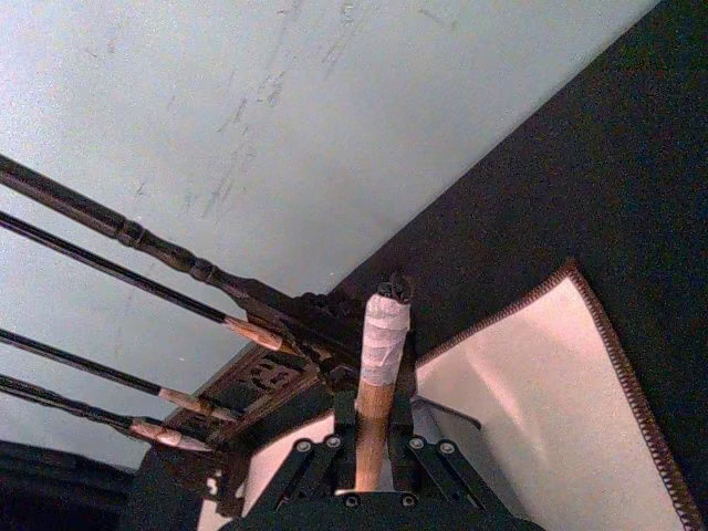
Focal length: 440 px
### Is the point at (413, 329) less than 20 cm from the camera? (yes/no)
No.

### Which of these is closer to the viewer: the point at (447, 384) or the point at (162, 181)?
The point at (447, 384).

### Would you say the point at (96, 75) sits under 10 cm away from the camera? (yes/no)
No.

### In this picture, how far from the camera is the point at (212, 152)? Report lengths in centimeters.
About 37.2 cm.

